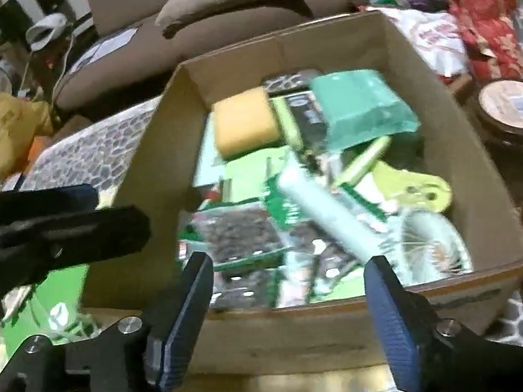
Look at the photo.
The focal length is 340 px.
estimated width of the yellow sponge seen at (245, 125):
73 millimetres
d(the cardboard box seen at (325, 336), the yellow sponge seen at (245, 125)):
257 millimetres
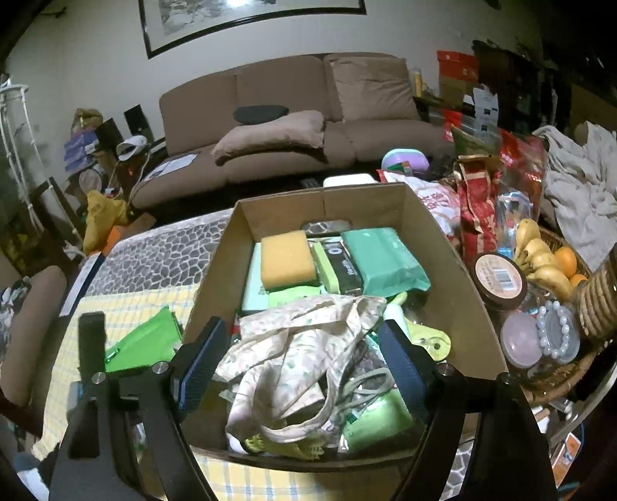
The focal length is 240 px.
d(the box seen at (455, 310), the green pouch seen at (149, 345)):
448 millimetres
